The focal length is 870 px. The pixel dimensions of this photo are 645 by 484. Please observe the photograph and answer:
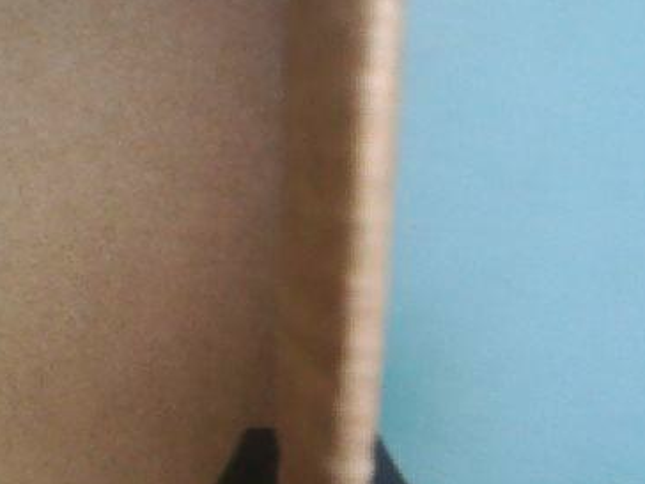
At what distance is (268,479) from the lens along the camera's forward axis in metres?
0.101

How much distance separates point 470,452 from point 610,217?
72 millimetres

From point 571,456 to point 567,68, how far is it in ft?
0.335

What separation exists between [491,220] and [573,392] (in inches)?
1.97

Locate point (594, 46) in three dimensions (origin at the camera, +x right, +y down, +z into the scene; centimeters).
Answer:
(7.2, -5.1, 23.5)

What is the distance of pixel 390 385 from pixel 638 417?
0.216 ft

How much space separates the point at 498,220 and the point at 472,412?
51 mm

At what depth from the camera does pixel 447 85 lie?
0.232m

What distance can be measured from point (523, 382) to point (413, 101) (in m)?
0.079

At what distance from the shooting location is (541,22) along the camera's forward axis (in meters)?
0.234

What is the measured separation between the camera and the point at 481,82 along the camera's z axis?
23.3 centimetres

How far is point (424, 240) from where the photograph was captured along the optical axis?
0.231 metres

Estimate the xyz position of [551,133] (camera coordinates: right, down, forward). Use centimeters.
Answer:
(6.0, -2.8, 23.4)

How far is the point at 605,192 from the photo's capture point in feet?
0.768

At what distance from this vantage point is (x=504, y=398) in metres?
0.231

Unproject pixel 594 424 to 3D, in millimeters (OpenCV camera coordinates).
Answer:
(71, 48, 232)

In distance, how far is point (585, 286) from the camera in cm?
23.3

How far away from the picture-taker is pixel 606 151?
0.234m
